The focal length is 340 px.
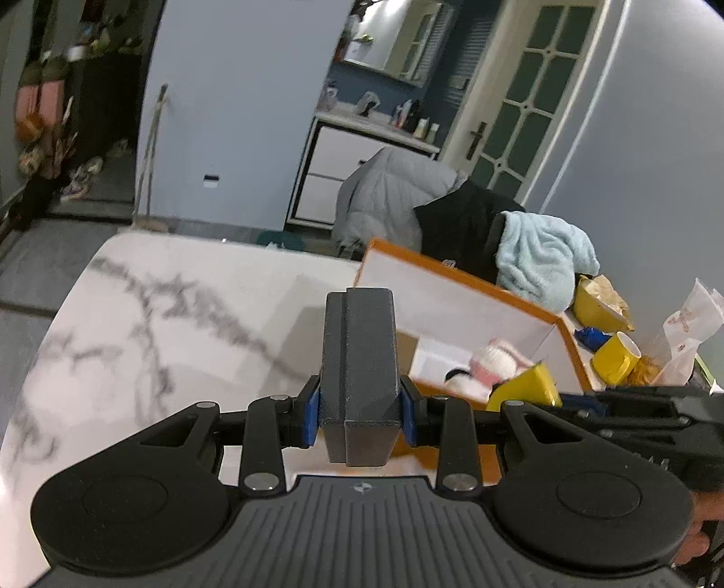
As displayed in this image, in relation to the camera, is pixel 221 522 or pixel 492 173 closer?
pixel 221 522

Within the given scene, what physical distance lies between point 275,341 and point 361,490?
347 mm

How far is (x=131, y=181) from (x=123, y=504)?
283.5 centimetres

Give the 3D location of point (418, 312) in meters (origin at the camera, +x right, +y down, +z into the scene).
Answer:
(0.078, 0.013, 0.466)

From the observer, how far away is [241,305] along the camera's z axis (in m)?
0.416

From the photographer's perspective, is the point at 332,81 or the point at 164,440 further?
the point at 332,81

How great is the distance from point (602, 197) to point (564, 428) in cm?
120.5

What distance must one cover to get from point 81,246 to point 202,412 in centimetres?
199.9

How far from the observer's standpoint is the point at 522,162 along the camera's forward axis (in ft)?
4.620

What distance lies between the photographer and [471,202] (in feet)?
2.905

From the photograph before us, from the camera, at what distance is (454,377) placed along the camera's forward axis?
337 mm

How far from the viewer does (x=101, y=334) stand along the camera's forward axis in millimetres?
297

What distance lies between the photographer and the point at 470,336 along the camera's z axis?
0.474m

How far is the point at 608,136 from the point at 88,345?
1461 mm

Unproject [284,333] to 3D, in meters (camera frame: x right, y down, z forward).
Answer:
(-0.094, 0.037, 0.405)

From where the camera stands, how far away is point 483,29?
1492 mm

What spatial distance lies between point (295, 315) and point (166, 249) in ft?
0.761

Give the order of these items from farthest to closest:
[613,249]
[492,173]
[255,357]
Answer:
[492,173] → [613,249] → [255,357]

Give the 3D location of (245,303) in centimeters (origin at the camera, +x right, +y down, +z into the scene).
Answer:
(-15.1, 0.0, 42.2)

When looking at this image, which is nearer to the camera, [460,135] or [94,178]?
[460,135]

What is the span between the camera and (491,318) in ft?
1.477

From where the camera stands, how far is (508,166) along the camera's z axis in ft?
4.944

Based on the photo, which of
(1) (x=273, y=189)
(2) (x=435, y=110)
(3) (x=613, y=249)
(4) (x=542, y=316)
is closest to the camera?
(4) (x=542, y=316)
